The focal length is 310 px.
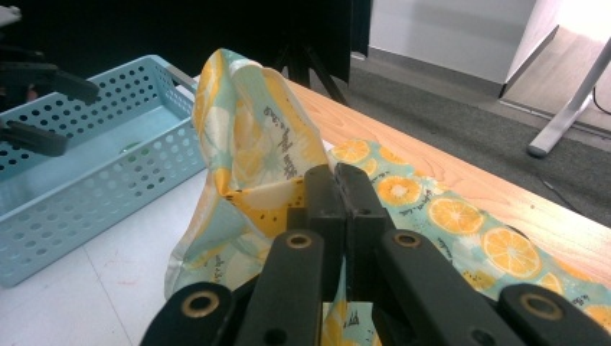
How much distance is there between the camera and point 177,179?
0.388m

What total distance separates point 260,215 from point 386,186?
0.262 m

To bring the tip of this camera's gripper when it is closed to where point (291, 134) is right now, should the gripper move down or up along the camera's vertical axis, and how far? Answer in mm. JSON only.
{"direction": "up", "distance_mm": 22}

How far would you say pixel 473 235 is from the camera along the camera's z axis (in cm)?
29.7

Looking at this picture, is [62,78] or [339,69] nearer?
[62,78]

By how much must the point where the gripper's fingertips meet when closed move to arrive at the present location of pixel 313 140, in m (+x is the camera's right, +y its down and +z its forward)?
(-0.005, -0.020, 0.016)

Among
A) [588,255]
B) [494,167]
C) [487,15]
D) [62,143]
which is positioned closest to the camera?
[62,143]

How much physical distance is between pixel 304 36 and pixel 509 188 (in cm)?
127.0

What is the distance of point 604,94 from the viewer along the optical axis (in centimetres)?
143.0

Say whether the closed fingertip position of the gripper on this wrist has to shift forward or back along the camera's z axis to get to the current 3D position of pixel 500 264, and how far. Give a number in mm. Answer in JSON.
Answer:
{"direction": "forward", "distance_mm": 166}

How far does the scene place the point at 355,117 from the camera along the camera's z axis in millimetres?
488

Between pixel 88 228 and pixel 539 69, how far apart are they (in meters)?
2.025

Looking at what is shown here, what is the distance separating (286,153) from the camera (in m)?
0.130

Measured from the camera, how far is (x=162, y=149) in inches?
13.62

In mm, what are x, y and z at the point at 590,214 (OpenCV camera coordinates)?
(944, 138, 1030)

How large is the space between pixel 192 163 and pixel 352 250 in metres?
0.347

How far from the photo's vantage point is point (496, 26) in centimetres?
133.4

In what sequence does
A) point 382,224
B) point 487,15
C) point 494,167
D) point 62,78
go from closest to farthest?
point 382,224 → point 62,78 → point 494,167 → point 487,15

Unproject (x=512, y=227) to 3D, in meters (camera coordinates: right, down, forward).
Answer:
(0.221, 0.058, 0.332)

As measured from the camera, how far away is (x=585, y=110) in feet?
4.494

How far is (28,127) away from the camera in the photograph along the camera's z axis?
0.270 m

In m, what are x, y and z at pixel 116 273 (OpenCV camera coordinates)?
(-0.192, 0.103, 0.317)

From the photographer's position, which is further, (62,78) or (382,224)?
(62,78)

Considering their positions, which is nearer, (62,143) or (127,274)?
(62,143)

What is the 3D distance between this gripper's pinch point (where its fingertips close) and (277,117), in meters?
0.040

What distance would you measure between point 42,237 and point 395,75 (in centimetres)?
170.0

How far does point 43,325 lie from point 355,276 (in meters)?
0.347
